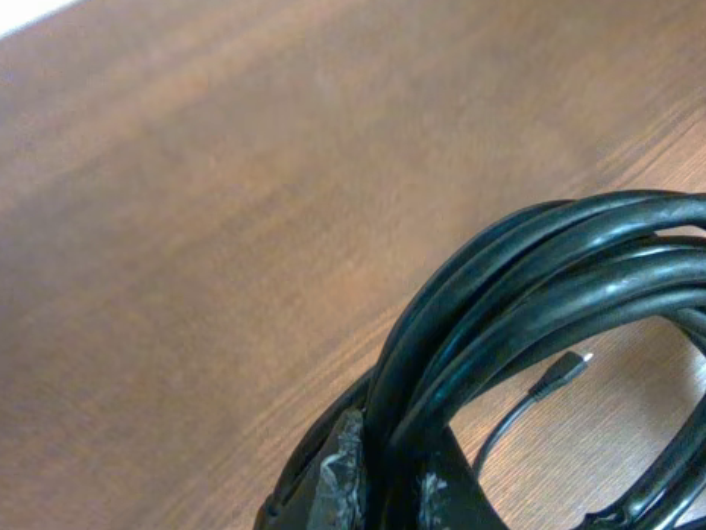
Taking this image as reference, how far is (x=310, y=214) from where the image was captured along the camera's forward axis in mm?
373

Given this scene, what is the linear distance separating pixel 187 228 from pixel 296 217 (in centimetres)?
7.9

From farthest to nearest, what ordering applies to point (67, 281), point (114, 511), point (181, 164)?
1. point (181, 164)
2. point (67, 281)
3. point (114, 511)

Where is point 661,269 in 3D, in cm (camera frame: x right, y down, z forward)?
(5.1, 0.1, 7.7)

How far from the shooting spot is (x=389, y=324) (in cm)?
34.4

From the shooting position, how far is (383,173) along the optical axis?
381 mm

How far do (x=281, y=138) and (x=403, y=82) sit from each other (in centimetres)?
11.1

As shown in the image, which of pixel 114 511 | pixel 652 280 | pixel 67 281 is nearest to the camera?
pixel 652 280

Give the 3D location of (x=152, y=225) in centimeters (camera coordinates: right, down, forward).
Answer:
(-14.5, -2.9, 37.5)

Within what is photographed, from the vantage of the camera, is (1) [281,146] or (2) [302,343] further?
(1) [281,146]

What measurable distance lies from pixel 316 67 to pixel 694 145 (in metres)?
0.32

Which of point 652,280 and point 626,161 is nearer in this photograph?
point 652,280

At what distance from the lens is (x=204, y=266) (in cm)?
36.3

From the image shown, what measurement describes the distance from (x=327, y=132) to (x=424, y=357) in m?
0.33

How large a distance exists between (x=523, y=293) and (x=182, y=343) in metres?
0.31

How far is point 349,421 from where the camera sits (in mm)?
86

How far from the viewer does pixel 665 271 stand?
0.252ft

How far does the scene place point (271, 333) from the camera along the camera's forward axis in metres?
0.35

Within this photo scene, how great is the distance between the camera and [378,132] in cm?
39.2

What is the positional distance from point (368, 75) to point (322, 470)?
1.271ft

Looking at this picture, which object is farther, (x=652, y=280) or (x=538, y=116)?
(x=538, y=116)

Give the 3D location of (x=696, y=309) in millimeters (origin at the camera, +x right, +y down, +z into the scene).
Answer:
(64, 8, 86)

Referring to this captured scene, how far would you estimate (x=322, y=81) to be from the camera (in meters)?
0.41
